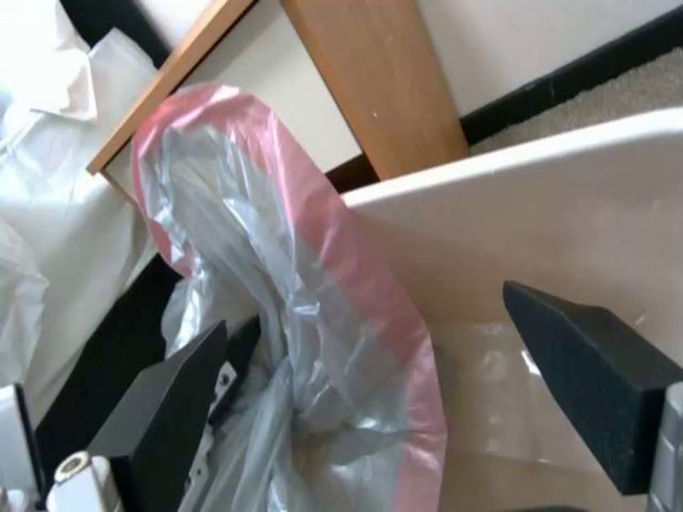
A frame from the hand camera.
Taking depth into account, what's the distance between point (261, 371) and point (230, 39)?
The direct distance between point (261, 371) and point (230, 39) works out to 9.2 inches.
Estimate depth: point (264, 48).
Point (264, 48) sits 12.6 inches from the camera.
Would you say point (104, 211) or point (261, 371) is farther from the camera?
Comparing point (104, 211) with point (261, 371), the object at greater depth is point (104, 211).
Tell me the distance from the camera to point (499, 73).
The photo places point (499, 73) at a depth of 23.9 inches.
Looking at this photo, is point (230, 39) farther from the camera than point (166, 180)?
yes
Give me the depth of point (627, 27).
Point (627, 27) lies at roughly 20.5 inches from the camera.
